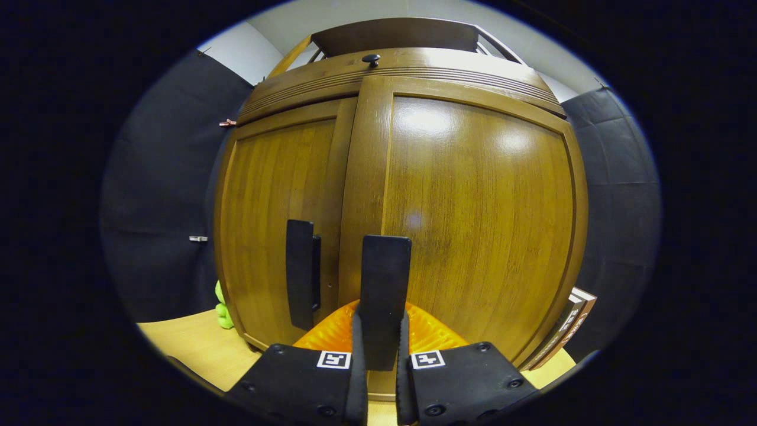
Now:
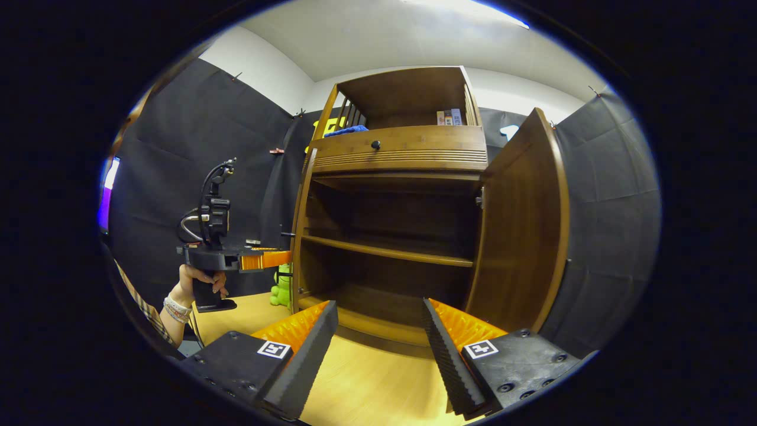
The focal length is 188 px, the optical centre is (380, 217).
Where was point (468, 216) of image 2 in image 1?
hidden
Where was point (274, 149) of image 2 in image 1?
[224, 122]
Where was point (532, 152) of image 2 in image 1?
moved
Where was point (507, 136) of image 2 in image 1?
hidden
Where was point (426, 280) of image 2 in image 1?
hidden
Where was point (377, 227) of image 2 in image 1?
hidden
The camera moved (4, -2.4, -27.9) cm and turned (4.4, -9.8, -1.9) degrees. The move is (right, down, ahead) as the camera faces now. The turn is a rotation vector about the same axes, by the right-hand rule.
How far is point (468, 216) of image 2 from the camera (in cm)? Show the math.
In image 1: hidden, so can't triangulate
Depth by eye: about 70.7 cm
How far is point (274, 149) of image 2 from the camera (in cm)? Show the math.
In image 1: (224, 122)
Lens distortion: too large to triangulate
Depth by eye: about 109.9 cm
